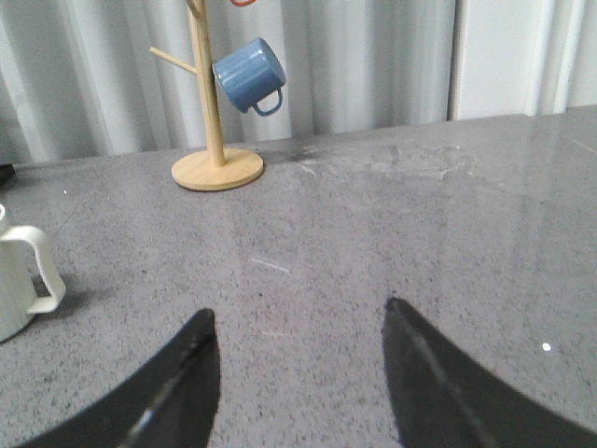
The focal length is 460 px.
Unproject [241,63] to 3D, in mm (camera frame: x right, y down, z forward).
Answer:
(-64, -178, 545)

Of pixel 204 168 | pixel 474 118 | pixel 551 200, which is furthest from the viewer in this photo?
pixel 474 118

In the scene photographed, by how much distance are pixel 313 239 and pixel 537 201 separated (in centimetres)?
25.3

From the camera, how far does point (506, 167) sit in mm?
592

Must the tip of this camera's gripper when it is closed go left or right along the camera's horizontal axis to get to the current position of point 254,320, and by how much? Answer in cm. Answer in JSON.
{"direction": "left", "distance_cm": 3.6}

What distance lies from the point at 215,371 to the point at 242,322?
0.943ft

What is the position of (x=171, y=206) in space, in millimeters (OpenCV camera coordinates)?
(-154, -8, 567)

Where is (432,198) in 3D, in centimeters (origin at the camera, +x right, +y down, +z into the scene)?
(15.9, -1.7, 53.4)

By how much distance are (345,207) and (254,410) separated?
28.2 cm

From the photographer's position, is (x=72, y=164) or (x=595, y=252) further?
(x=72, y=164)

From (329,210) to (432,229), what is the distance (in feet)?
0.380

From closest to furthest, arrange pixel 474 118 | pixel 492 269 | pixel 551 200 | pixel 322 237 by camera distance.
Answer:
pixel 492 269 → pixel 322 237 → pixel 551 200 → pixel 474 118

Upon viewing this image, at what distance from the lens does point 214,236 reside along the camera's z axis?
49.4cm

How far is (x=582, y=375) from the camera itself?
29.9cm

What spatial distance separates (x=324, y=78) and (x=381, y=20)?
0.122 meters

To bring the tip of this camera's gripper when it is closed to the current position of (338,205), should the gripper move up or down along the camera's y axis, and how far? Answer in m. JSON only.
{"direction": "up", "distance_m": 0.041}

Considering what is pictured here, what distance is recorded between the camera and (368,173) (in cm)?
61.0

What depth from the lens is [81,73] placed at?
2.286ft

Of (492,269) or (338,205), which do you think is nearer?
(492,269)

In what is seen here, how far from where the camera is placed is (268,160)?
2.244ft

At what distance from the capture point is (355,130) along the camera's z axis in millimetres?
797

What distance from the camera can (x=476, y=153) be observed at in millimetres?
640

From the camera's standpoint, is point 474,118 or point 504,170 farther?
point 474,118

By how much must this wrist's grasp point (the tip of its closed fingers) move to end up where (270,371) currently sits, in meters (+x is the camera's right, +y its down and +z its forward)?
(-0.020, 0.078, 0.205)

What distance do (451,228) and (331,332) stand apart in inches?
7.70

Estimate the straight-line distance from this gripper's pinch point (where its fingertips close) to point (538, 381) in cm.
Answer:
25.0

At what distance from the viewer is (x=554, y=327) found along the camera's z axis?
0.340 meters
